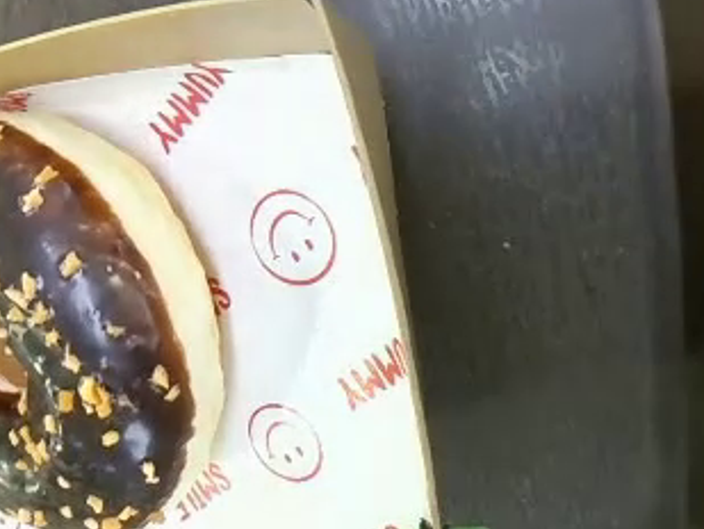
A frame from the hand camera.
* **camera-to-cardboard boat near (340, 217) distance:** 0.145 metres
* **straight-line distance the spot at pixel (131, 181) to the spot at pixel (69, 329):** 0.028 metres
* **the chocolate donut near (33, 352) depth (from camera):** 0.131 metres
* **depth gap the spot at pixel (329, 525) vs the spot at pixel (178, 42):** 0.025 metres
